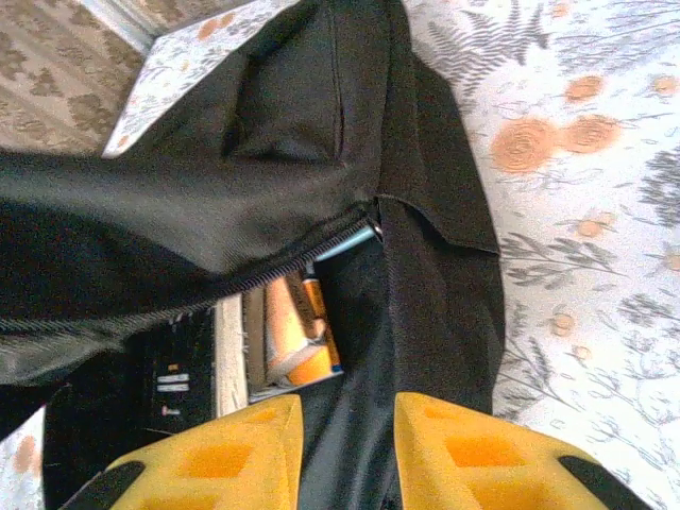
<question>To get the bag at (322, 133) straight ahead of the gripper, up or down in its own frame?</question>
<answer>Up.</answer>
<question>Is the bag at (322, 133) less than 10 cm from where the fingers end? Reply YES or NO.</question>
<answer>NO.</answer>
